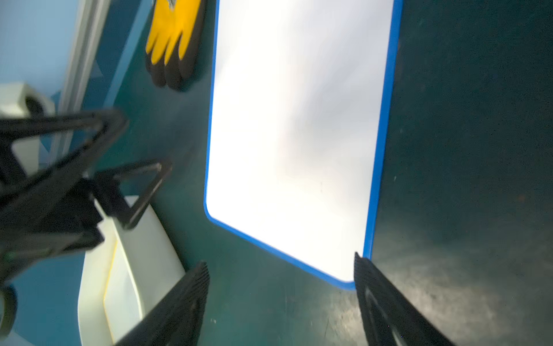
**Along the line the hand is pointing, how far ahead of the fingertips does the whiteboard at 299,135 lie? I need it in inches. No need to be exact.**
approx. 5in

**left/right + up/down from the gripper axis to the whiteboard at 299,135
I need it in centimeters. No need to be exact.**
2cm right / 3cm up

